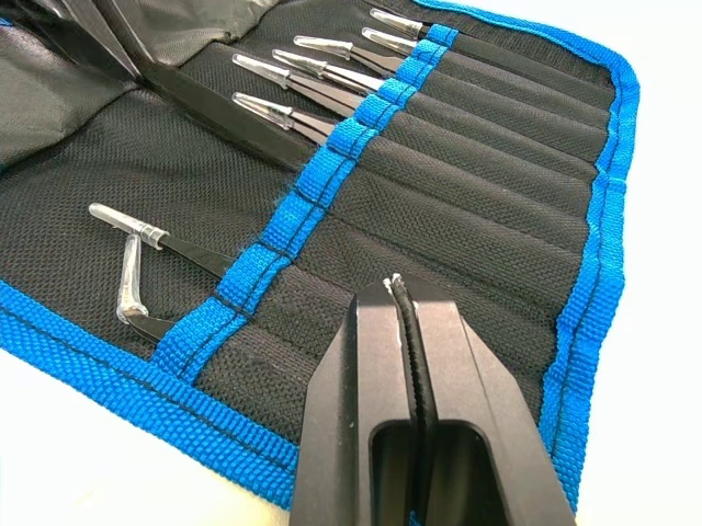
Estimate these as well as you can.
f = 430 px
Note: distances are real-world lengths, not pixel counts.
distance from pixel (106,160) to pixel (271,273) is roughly 6.7 cm
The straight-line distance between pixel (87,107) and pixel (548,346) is 16.0 cm.
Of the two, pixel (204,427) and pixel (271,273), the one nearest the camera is pixel (204,427).
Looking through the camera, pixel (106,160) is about 13.0 cm away.
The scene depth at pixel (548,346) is 10.9 cm.
